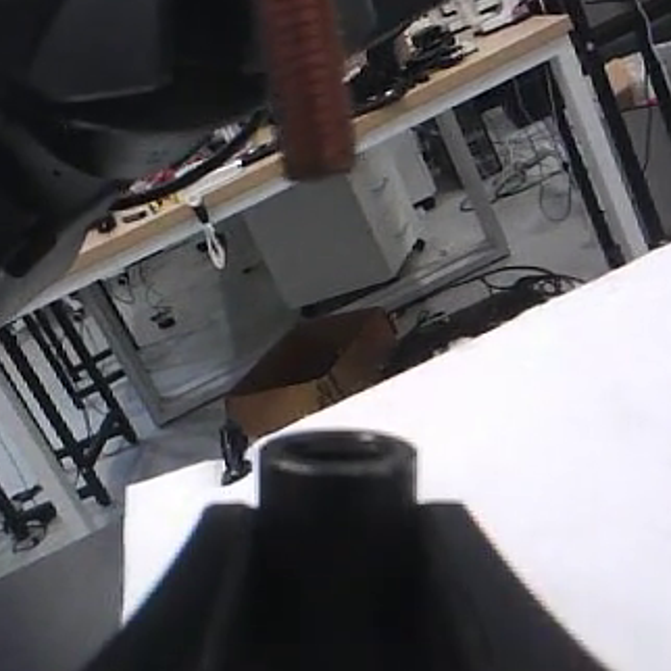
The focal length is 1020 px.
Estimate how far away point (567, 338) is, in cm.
65.6
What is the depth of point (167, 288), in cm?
341.1
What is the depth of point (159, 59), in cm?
15.6
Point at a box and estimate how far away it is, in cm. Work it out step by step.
Location: (330, 359)
Edges: (226, 406), (393, 327)
Size in pixels = sqrt((393 - 226)^2 + (406 - 327)^2) = 185 px
True size: about 40.5 cm
Depth = focal length * true size / size in pixels = 1020 * 40.5 / 185 = 223.3 cm
